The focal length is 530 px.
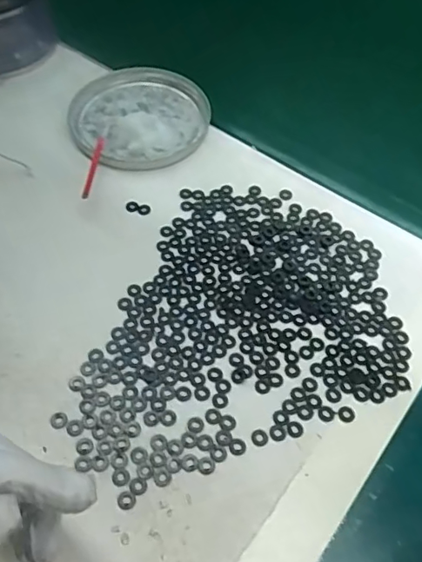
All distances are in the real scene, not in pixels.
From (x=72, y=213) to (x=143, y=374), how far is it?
0.535 ft

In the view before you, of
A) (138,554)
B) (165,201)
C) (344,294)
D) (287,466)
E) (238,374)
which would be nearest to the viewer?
(138,554)

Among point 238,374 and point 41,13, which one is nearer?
point 238,374

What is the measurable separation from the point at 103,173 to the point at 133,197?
0.038 metres

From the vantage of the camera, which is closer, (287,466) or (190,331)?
(287,466)

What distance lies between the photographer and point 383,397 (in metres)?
0.361

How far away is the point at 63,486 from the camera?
241 mm

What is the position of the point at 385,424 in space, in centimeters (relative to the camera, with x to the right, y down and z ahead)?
(11.3, 9.3, 35.1)

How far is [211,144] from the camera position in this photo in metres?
0.487

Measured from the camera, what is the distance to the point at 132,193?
1.479 feet

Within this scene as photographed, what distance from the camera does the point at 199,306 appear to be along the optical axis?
1.291 feet

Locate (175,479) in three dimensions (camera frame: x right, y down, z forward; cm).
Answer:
(-2.2, 12.1, 32.2)

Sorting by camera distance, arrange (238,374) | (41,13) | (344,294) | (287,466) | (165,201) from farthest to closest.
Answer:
(41,13)
(165,201)
(344,294)
(238,374)
(287,466)

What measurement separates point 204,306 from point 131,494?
14.1 centimetres

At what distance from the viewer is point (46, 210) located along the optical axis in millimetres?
447

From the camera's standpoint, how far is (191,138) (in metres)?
0.490

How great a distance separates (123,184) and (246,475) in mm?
260

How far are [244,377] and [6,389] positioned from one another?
159mm

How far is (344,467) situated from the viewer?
33.2 cm

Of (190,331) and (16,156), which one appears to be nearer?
(190,331)

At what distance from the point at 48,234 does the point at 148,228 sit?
0.274 feet

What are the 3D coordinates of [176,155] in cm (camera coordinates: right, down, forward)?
(-3.1, -11.2, 47.4)

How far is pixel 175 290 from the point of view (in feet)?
1.308
